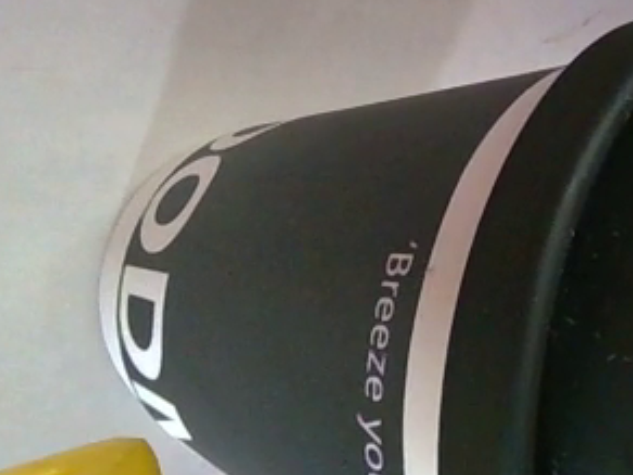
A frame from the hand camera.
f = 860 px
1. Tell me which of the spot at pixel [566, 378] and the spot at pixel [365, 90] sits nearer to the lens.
The spot at pixel [566, 378].
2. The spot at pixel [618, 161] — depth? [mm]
82 mm.
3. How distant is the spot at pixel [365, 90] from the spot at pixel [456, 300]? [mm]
128 mm.
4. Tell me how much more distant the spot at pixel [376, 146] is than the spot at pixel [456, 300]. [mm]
27 mm.
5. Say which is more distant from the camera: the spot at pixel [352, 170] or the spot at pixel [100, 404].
The spot at pixel [100, 404].
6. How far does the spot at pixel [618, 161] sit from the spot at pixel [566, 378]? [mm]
22 mm.
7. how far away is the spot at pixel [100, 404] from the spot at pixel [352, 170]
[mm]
84 mm.
